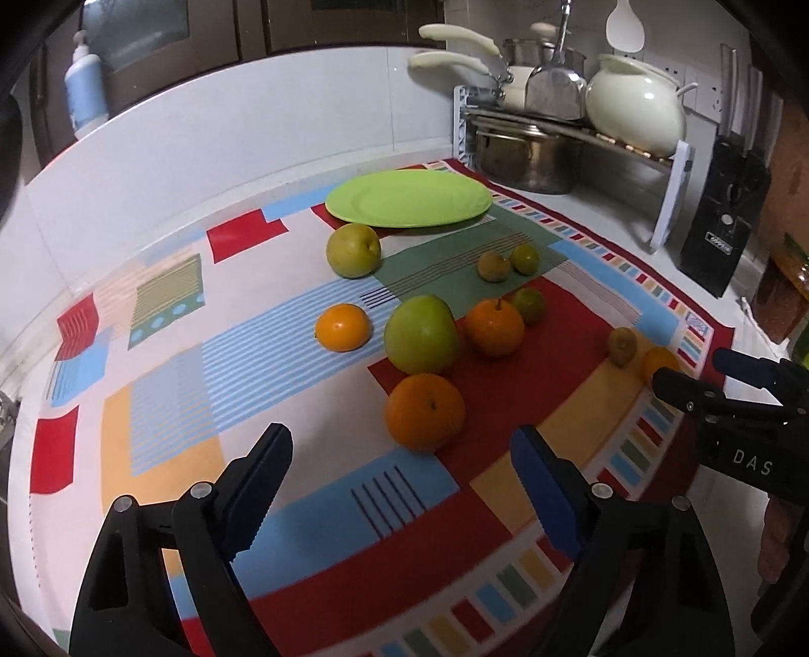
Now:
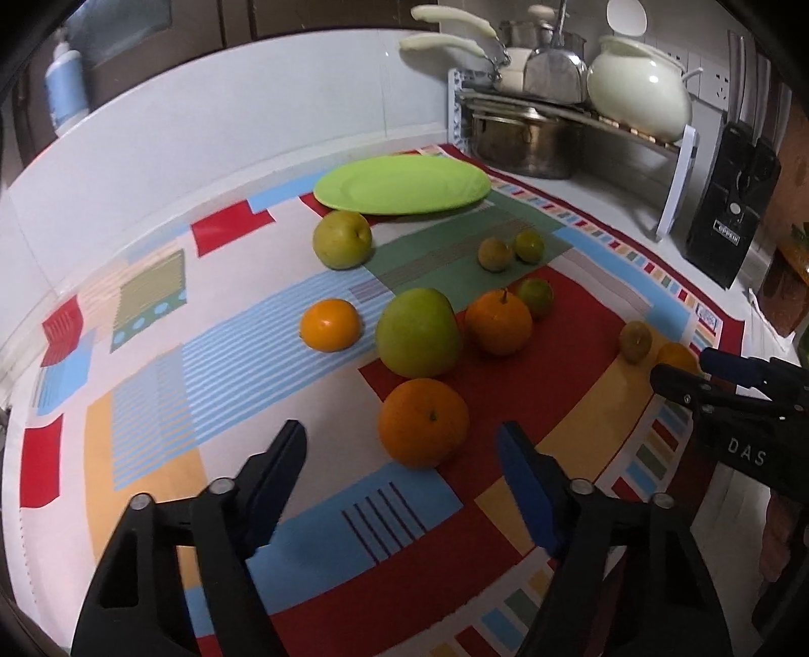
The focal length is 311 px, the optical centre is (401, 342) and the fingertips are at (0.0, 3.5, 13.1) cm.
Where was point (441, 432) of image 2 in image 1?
[440, 421]
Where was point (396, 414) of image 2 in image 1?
[401, 405]
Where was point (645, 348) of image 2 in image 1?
[631, 352]
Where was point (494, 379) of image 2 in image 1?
[489, 378]
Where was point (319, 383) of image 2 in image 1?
[333, 378]
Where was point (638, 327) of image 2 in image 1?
[624, 333]
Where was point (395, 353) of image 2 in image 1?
[401, 353]
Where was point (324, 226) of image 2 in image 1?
[337, 238]
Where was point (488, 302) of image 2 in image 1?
[485, 309]
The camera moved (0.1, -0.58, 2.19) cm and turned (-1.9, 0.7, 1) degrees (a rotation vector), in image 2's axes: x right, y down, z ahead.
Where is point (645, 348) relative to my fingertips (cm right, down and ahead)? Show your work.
In image 1: (631, 352)
Lens distortion: too large to triangulate
Estimated depth: about 16.2 cm
Right of the camera: about 16.5 cm
Down from the camera: about 0.4 cm
Offset = (right, down, depth) - fingertips = (16.5, 0.4, 16.2) - (0.0, 3.5, 13.1) = (16.5, -3.1, 3.1) cm
Is that point where the fingertips would close? no
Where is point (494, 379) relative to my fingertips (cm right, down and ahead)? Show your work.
In image 1: (489, 378)
Lens distortion: small
With the camera's turn undone = (489, 378) rotated by (1.9, -0.7, -1) degrees = (485, 366)
Shift in y = 366 - 379 = -13 px
Pixels from centre = 366 - 342 = 24 px
Depth = (focal length * move down - pixels from centre * move ahead) / shift = (311 * (-0.58) - 24 * 2.19) / (-13) = (-180.38 - 52.56) / (-13) = -232.94 / (-13) = 17.9 cm
Right of the camera: about 5.6 cm
Down from the camera: about 2.2 cm
Offset = (right, down, depth) - fingertips = (5.6, 2.2, 17.9) - (0.0, 3.5, 13.1) = (5.6, -1.3, 4.8) cm
Is that point where the fingertips would close? no
